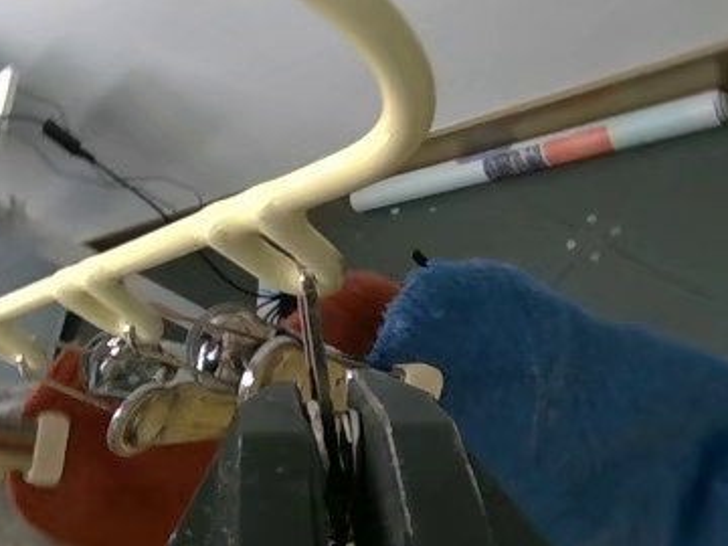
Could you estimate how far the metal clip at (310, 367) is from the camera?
Its depth is about 106 millimeters.
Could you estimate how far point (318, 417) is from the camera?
Its depth is about 95 millimeters.
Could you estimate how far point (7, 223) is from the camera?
Its depth is about 1052 millimeters.
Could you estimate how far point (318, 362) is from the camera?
Its depth is about 105 millimeters.
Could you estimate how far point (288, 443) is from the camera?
Its depth is about 77 millimeters.
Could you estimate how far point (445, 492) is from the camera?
Its depth is about 73 millimeters.
